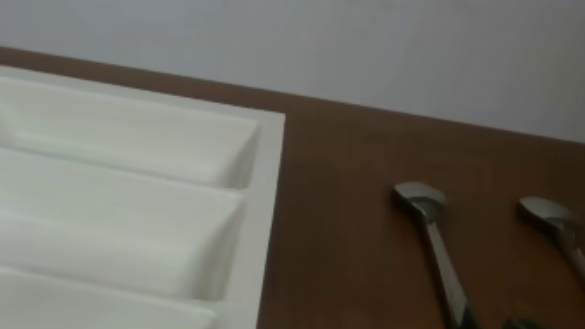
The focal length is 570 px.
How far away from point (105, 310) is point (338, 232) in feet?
0.669

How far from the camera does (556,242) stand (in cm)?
47.2

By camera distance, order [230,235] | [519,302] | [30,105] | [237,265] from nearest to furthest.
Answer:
1. [237,265]
2. [230,235]
3. [519,302]
4. [30,105]

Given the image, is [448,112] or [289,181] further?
[448,112]

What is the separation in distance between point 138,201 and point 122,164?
104mm

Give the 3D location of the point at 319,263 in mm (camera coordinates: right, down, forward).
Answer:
(17, 67, 393)

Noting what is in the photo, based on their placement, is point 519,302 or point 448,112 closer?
point 519,302

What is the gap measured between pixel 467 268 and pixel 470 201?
0.098 meters

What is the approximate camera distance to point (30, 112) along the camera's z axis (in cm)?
44.3

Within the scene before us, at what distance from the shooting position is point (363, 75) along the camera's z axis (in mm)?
622

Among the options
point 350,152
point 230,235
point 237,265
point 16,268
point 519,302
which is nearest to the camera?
point 16,268

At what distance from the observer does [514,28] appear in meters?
0.597

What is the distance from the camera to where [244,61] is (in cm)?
61.5

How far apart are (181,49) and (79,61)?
11.9 centimetres

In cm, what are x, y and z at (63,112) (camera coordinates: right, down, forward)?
(-18.8, -4.3, 44.3)

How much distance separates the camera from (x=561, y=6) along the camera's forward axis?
586mm

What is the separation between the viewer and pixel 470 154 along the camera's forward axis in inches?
22.90

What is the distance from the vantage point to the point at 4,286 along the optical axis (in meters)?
0.262

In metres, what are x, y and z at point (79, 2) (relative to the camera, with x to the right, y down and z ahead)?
(-0.233, -0.177, 0.584)

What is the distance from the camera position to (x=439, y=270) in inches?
15.96

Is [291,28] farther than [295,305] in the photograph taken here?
Yes

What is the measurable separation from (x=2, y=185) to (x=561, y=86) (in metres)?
0.551

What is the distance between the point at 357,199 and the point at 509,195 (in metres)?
0.144
